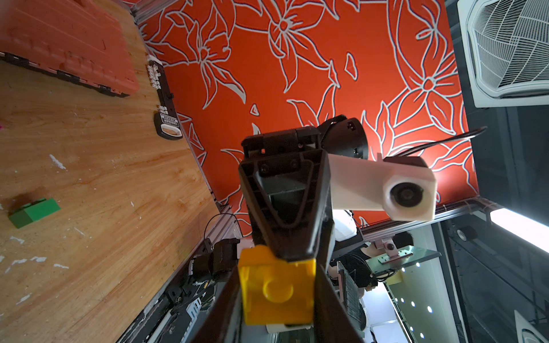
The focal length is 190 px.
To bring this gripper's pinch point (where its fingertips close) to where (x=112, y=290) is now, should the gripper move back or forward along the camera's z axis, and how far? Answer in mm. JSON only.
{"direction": "forward", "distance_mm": 243}

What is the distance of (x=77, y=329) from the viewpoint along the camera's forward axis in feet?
0.925

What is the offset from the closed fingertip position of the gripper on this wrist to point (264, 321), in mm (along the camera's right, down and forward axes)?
(-6, 12, -13)

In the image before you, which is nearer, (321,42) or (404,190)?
(404,190)

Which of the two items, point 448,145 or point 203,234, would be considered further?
point 448,145

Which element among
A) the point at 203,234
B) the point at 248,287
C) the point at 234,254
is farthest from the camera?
the point at 203,234

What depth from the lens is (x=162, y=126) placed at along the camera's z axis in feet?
1.887

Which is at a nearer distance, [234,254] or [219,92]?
[234,254]

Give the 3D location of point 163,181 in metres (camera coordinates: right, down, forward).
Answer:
(-0.313, 0.039, 0.527)

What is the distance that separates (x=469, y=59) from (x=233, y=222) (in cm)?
99.2

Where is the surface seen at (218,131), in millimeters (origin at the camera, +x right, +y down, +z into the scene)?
(-233, -128, 757)

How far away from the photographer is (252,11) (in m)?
0.661

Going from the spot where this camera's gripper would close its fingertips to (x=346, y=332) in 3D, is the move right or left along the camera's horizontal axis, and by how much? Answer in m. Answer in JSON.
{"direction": "right", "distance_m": 0.021}

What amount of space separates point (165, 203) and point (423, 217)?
0.547 meters

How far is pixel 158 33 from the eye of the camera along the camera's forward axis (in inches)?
27.69

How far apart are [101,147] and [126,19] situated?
452 mm

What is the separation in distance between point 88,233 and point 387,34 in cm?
91.5

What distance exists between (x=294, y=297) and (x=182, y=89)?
821 millimetres

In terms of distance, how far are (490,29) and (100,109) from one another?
3.489 feet

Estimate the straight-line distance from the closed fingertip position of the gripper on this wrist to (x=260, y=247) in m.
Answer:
0.017

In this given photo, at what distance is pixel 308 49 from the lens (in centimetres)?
66.7

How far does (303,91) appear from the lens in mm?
696

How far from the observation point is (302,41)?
0.664 meters

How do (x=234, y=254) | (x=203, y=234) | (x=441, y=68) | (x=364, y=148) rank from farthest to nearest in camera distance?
(x=441, y=68), (x=203, y=234), (x=234, y=254), (x=364, y=148)

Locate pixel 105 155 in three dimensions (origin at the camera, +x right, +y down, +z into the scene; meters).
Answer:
(-0.360, -0.020, 0.403)

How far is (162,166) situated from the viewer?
0.538 m

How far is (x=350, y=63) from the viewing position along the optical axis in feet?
2.178
